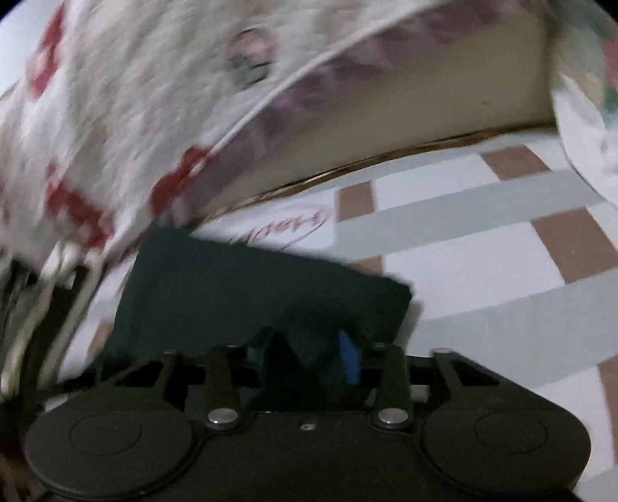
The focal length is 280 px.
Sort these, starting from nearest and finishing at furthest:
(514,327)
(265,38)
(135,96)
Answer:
(514,327), (265,38), (135,96)

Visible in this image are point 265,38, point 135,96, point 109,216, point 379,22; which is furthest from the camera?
point 109,216

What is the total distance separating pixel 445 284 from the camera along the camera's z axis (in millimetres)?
199

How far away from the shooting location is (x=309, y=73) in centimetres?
27.5

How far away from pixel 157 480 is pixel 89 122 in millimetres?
534

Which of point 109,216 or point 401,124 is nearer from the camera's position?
point 401,124

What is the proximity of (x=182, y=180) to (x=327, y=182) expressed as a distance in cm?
22.7

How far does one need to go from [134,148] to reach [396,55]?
39.5 centimetres

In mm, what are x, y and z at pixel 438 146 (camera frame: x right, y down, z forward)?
(168, -154, 322)

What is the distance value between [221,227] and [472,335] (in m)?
0.368

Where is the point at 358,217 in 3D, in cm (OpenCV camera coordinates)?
(5.4, -5.1, 29.7)

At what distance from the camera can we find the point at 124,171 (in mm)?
405

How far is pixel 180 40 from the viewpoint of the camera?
255mm

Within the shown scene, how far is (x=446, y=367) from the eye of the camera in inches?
3.10

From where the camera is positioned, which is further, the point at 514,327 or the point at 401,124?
the point at 401,124

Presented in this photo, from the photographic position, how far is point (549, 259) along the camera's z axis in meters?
0.164

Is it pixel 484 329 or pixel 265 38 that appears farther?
pixel 265 38

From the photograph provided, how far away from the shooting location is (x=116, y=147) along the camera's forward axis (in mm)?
371

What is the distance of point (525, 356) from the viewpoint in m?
0.134

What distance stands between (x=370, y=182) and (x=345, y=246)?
10.8cm

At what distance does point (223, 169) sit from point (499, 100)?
392 mm

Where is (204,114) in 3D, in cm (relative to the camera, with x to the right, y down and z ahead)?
(-13.7, -20.4, 33.1)

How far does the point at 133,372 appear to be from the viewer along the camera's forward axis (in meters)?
0.073
